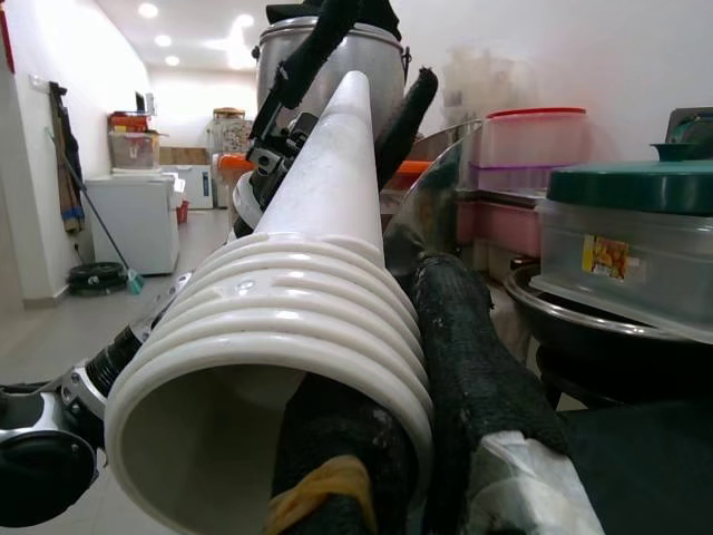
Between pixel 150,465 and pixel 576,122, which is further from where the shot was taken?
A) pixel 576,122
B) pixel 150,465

A

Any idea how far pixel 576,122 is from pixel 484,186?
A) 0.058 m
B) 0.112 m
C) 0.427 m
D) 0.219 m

D

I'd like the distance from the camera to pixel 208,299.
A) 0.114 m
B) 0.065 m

B

